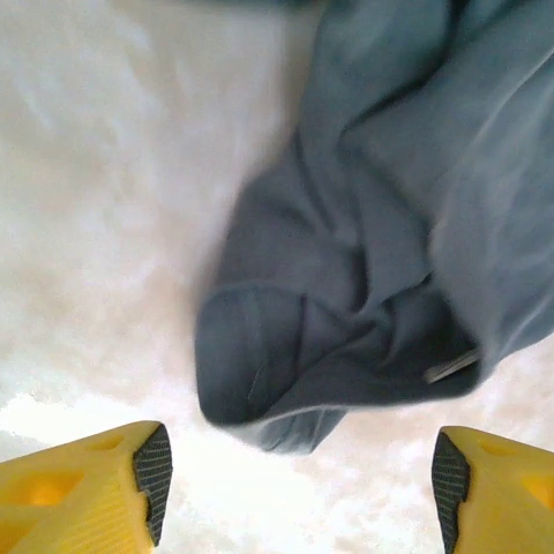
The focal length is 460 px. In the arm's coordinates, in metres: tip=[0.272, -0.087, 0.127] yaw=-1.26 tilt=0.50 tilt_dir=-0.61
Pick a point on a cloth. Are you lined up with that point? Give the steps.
Cloth: pixel (465, 189)
Where the gripper would land: (197, 323)
Error right in the picture ≈ 0.107 m
Error up in the picture ≈ 0.057 m
Picture right, in the arm's axes = (cos(yaw), sin(yaw)) = (cos(-1.26), sin(-1.26)) = (0.306, -0.952)
Picture up, in the arm's axes = (-sin(yaw), cos(yaw)) = (0.952, 0.306)
Move = error right × picture right + error up × picture up = 0.107 × (0.306, -0.952) + 0.057 × (0.952, 0.306) = (0.087, -0.084) m
Target = tip + move = (0.272, -0.087) + (0.087, -0.084) = (0.359, -0.171) m
Distance to move = √(0.087² + (-0.084)²) = 0.121 m
Lined up (within 0.02 m)? 0.121 ≥ 0.02, so no
